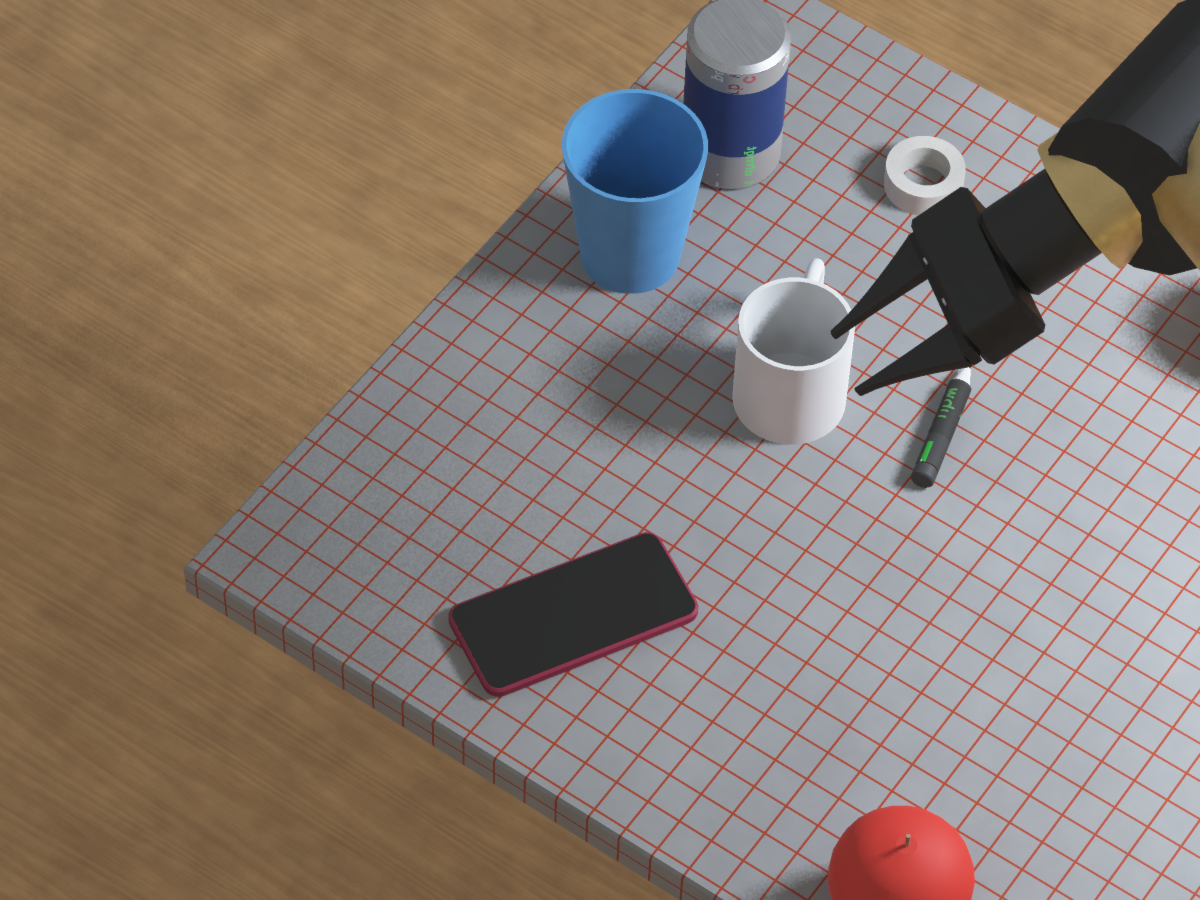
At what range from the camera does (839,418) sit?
8.044ft

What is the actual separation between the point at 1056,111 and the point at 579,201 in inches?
48.35

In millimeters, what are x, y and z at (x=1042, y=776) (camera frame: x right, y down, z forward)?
(261, 193, 2309)

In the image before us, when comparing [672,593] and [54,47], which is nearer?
[672,593]

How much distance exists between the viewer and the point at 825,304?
2.429 m

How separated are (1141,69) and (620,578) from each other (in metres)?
0.496

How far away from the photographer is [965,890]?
2201 millimetres

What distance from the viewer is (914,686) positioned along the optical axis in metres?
2.343

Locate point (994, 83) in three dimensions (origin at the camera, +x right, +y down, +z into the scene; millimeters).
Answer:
(363, -338, 3601)

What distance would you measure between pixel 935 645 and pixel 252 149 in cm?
134.4

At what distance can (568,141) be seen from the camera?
2.446 m

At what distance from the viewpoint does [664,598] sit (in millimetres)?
2366

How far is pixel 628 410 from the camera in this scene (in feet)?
8.060

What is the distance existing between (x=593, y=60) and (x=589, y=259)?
113.6 centimetres

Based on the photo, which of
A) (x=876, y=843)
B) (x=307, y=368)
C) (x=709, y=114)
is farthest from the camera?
(x=307, y=368)

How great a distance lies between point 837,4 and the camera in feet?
11.987

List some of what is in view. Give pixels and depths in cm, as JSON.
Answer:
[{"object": "marker", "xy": [942, 430], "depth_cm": 243.4}]

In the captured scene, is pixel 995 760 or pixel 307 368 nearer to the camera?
pixel 995 760
